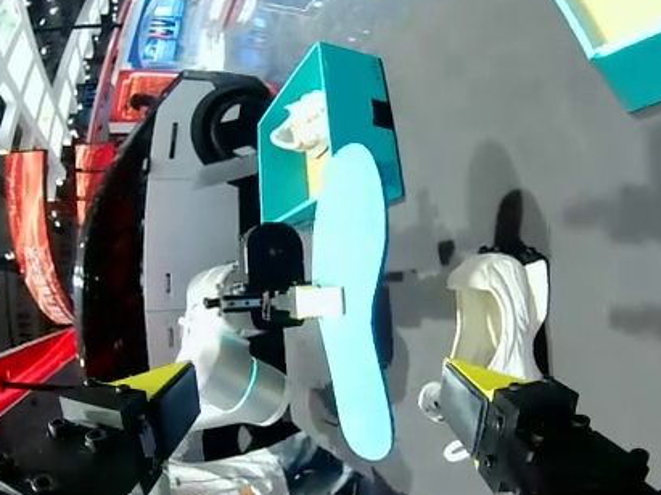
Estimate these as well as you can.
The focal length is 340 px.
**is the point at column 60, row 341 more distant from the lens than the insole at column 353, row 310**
yes

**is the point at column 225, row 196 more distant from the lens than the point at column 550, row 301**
yes

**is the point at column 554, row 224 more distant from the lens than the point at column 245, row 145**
no

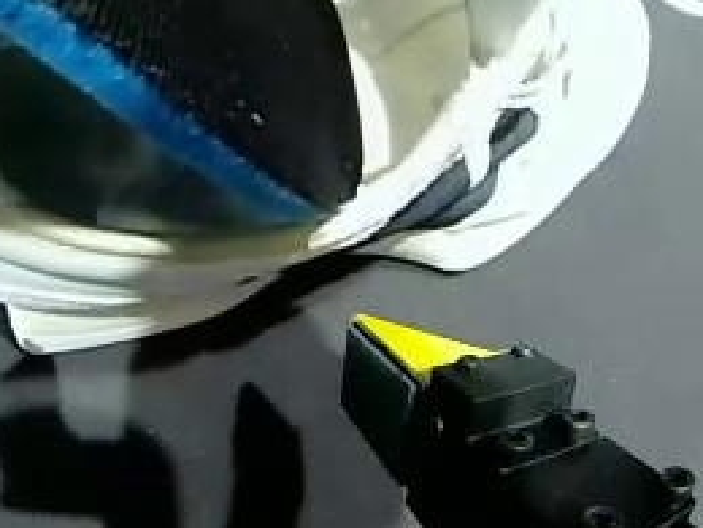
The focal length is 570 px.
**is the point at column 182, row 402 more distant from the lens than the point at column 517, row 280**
no

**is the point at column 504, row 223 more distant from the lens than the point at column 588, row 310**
no

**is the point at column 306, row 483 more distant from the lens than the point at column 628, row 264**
no

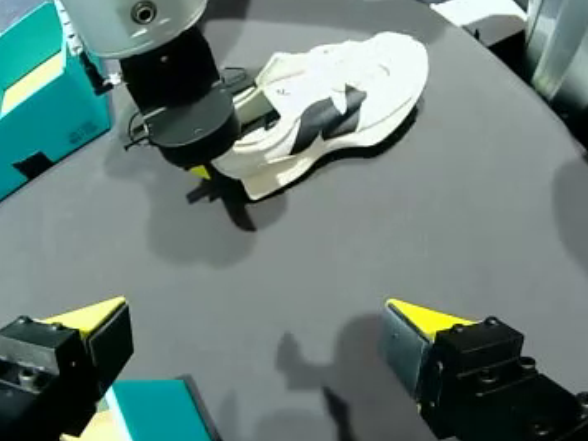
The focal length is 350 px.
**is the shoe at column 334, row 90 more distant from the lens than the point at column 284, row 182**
no

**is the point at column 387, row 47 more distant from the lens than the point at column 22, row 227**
no

